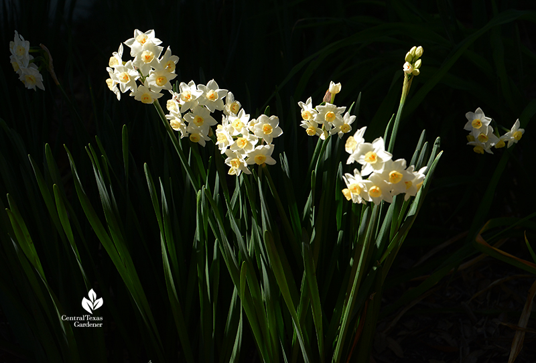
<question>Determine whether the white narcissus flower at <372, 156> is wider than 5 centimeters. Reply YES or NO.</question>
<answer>NO</answer>
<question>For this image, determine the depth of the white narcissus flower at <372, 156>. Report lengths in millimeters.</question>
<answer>645 millimeters</answer>
